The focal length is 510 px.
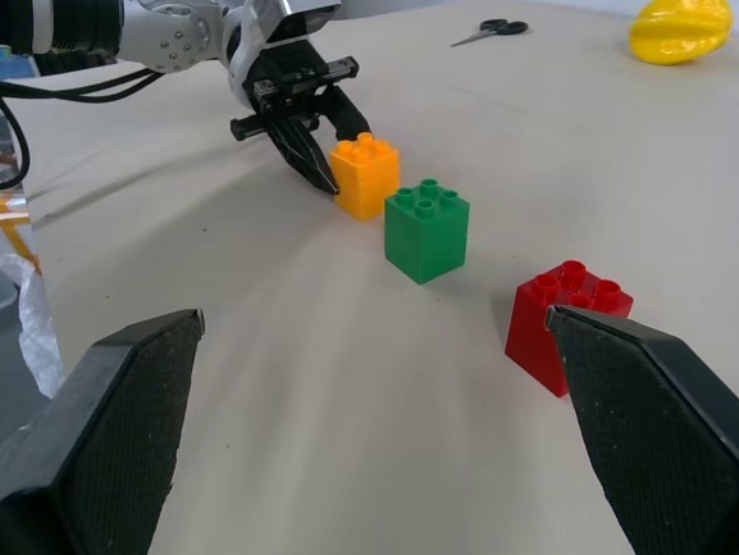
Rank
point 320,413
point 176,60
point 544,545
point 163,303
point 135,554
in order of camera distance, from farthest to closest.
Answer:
point 176,60
point 163,303
point 320,413
point 544,545
point 135,554

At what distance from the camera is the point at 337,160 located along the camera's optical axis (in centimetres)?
31.2

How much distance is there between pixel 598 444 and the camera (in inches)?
3.36

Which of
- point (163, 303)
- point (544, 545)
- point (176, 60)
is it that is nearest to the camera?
point (544, 545)

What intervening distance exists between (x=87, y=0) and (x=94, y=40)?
23 mm

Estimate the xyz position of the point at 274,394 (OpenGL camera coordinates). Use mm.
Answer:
(-40, -49, -212)

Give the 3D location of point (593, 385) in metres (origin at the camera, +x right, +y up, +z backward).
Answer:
(0.038, -0.018, -0.088)

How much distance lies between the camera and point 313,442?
193 millimetres

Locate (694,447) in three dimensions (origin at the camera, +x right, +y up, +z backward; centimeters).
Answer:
(4.1, -2.1, -6.4)

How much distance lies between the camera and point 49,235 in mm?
322

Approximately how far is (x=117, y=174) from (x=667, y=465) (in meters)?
0.41

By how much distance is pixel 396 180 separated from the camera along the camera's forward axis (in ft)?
1.05

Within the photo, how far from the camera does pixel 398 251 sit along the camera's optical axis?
27.0cm

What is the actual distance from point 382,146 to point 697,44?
16.51 inches

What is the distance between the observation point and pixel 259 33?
313mm

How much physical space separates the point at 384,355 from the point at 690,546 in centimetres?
16.6

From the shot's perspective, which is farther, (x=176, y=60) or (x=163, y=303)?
(x=176, y=60)

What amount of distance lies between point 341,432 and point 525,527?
0.07 meters

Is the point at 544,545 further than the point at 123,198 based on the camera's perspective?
No

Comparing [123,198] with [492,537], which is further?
[123,198]

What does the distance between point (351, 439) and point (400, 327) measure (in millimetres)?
65

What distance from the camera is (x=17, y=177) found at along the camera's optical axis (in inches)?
15.06

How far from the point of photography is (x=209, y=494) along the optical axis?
177 millimetres
